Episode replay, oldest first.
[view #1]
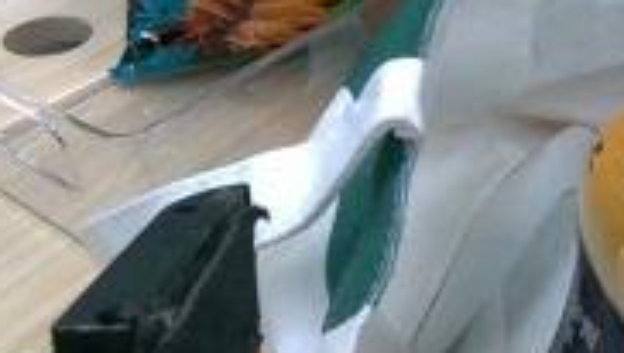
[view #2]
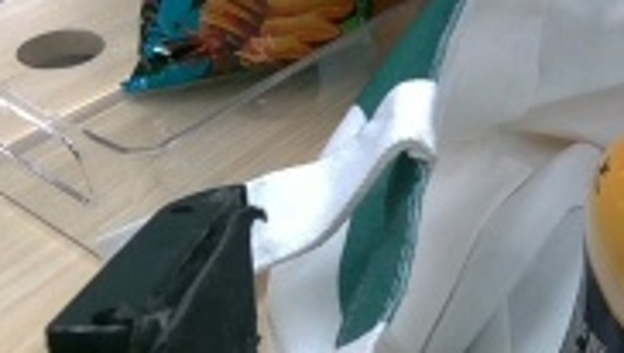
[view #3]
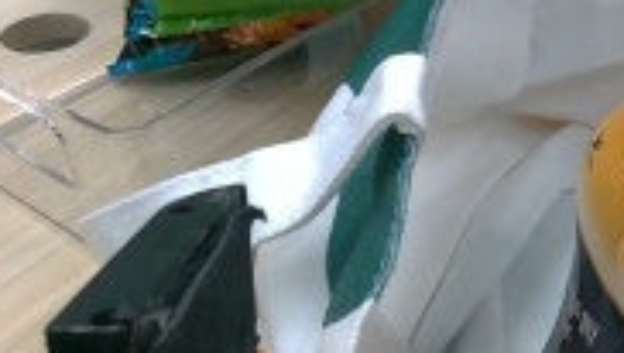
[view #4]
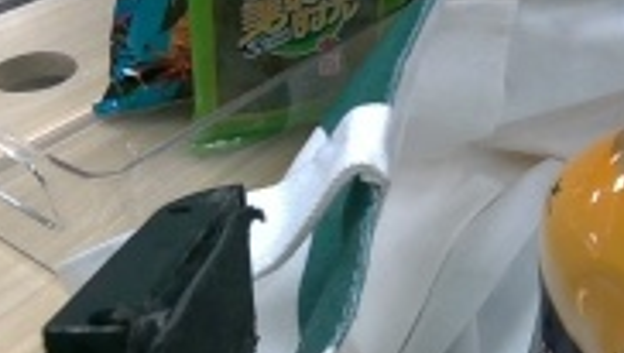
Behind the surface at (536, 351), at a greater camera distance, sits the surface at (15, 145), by 91 millimetres.
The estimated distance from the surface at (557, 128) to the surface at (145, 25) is 207 millimetres.
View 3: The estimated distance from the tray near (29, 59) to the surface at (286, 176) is 305 millimetres.
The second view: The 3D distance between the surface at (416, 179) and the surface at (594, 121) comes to 197 millimetres.
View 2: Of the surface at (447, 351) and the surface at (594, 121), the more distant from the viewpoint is the surface at (594, 121).
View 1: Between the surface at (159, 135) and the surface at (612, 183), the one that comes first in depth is the surface at (612, 183).
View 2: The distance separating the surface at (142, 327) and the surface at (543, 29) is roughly 263 millimetres.
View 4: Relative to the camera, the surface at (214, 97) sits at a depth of 365 millimetres.
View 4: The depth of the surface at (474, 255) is 314 millimetres.
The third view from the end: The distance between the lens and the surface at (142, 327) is 69 millimetres.
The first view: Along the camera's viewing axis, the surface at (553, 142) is 334 millimetres out.
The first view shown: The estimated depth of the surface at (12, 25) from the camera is 479 millimetres.
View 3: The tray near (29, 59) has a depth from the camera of 443 millimetres.
